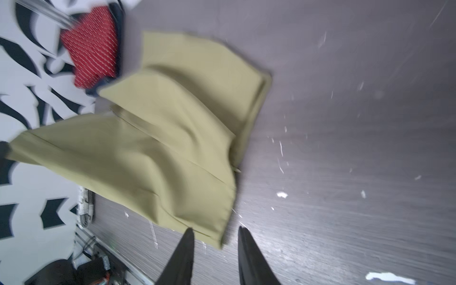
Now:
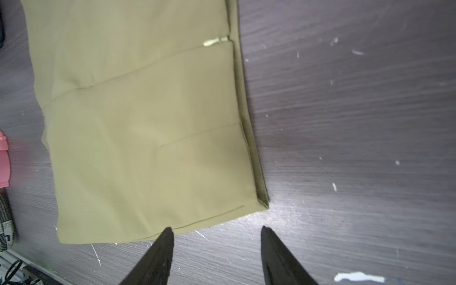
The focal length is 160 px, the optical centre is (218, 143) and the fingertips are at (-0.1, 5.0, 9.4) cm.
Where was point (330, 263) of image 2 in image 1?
[361, 261]
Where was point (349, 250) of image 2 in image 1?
[378, 251]
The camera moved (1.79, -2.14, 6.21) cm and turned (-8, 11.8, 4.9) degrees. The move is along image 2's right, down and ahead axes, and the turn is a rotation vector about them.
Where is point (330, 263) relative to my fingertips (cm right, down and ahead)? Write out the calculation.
Same point in image 1: (361, 261)
Lens distortion: small
With the camera's turn undone = (361, 261) rotated by (8, -11.8, -4.9) degrees = (309, 208)
Parallax in y = 208 − 263 = -55 px
Pixels from centre = 208 − 143 = 65 px
Depth = (focal length × move down − pixels from centre × move ahead) / parallax = (160 × (-2.14) − 65 × 6.21) / (-55) = (-342.4 − 403.65) / (-55) = -746.05 / (-55) = 13.6 cm
Right of the camera ≈ 9.6 cm
Down from the camera ≈ 9.6 cm
From the fingertips = (right, down, depth) − fingertips = (9.6, 9.6, 13.6) − (-0.1, 5.0, 9.4) = (9.7, 4.6, 4.2) cm
Between the fingers? no
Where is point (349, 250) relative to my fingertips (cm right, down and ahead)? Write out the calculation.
Same point in image 1: (378, 251)
Lens distortion: small
With the camera's turn undone = (378, 251) rotated by (8, -11.8, -4.9) degrees = (321, 198)
Parallax in y = 198 − 250 = -52 px
Pixels from centre = 198 − 143 = 55 px
Depth = (focal length × move down − pixels from centre × move ahead) / parallax = (160 × (-2.14) − 55 × 6.21) / (-52) = (-342.4 − 341.55) / (-52) = -683.95 / (-52) = 13.2 cm
Right of the camera ≈ 10.9 cm
Down from the camera ≈ 8.3 cm
From the fingertips = (right, down, depth) − fingertips = (10.9, 8.3, 13.2) − (-0.1, 5.0, 9.4) = (11.0, 3.3, 3.8) cm
Between the fingers? no
